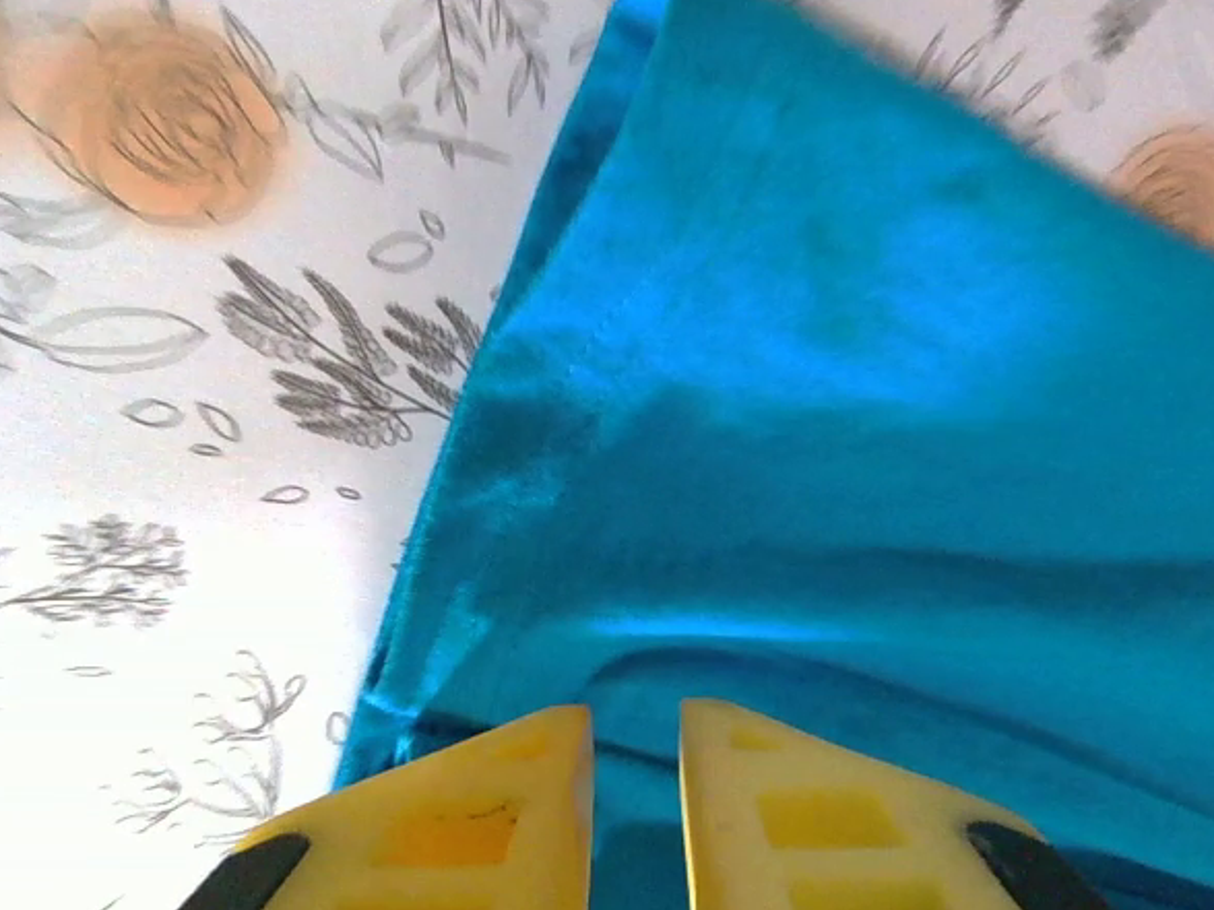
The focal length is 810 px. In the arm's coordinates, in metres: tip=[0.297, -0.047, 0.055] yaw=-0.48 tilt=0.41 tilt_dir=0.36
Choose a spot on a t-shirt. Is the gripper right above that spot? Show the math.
T-shirt: at (843, 407)
Where the gripper would land: (563, 615)
Offset right in the image ≈ 0.049 m
Offset up in the image ≈ 0.033 m
Image right, in the arm's axes = (cos(yaw), sin(yaw)) = (cos(-0.48), sin(-0.48)) = (0.887, -0.462)
Image up, in the arm's axes = (-sin(yaw), cos(yaw)) = (0.462, 0.887)
Move = offset right × image right + offset up × image up = 0.049 × (0.887, -0.462) + 0.033 × (0.462, 0.887) = (0.059, 0.007) m
New position = tip + move = (0.297, -0.047) + (0.059, 0.007) = (0.356, -0.040) m
Distance to move = √(0.059² + 0.007²) = 0.059 m
Lined up (within 0.02 m)? 0.059 ≥ 0.02, so no
